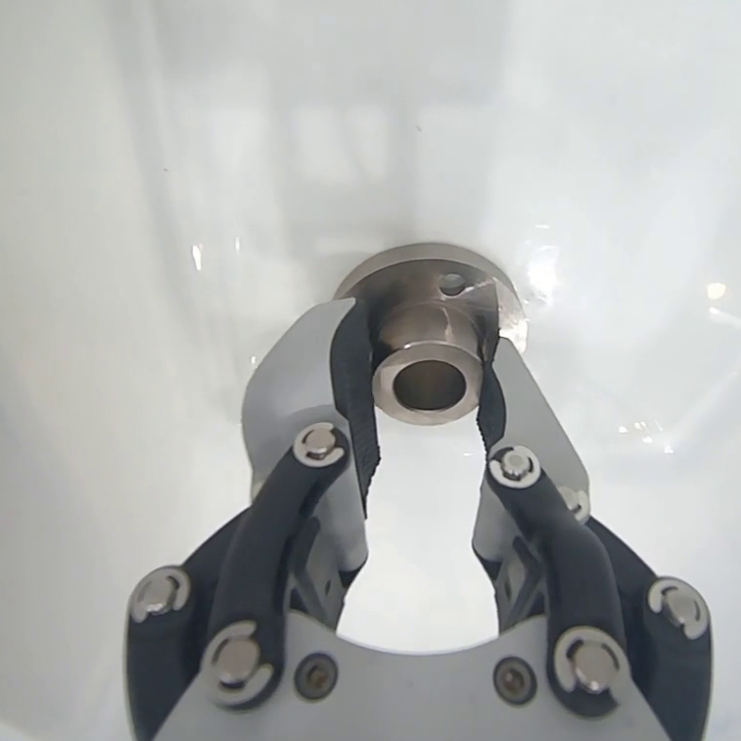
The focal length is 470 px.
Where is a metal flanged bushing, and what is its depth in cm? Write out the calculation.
Location: (440, 306)
Opposite edges: (408, 246), (469, 412)
Span in pixels = √((469 − 408)² + (412 − 246)²) = 177 px
True span ≈ 4.3 cm
Depth = focal length × true span / span in pixels = 470 × 4.3 / 177 = 11.4 cm
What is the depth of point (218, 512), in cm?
18.8
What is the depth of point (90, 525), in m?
0.188
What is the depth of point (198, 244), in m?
0.113
